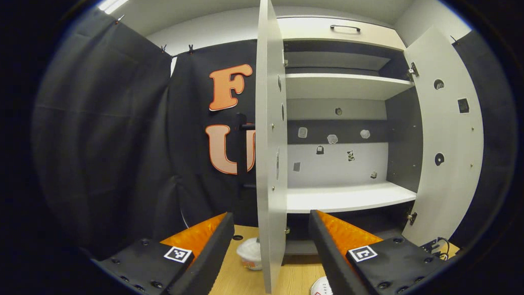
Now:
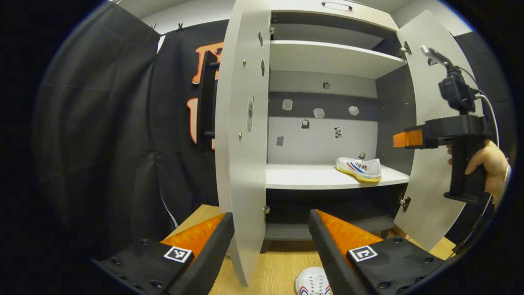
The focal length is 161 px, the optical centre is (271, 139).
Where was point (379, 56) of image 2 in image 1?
[388, 82]
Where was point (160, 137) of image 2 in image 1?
[180, 161]
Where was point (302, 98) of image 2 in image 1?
[317, 125]
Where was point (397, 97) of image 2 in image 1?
[405, 119]
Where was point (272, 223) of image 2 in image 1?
[291, 240]
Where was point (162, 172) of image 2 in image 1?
[183, 193]
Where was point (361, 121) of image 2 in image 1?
[372, 143]
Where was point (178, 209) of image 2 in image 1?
hidden
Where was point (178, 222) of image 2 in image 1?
hidden
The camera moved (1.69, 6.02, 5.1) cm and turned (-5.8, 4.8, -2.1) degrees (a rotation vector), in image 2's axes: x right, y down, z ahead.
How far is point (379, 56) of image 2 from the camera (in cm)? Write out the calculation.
In image 1: (388, 82)
Lens distortion: too large to triangulate
Depth by eye ≈ 39.8 cm
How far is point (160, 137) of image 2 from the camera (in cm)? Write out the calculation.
In image 1: (180, 161)
Lens distortion: too large to triangulate
Depth by eye ≈ 83.5 cm
